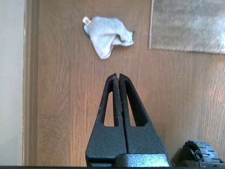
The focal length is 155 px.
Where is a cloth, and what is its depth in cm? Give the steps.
Position in the image: (107, 35)
Endpoints: (90, 40), (122, 22)
Size in pixels = √((122 − 90)² + (40 − 22)²) = 37 px
Actual size ≈ 12.0 cm
Distance from the camera = focal length × actual size / size in pixels = 155 × 12.0 / 37 = 50.3 cm
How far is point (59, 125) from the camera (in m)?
0.589
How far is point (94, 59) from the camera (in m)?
0.565
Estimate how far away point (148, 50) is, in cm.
56.2
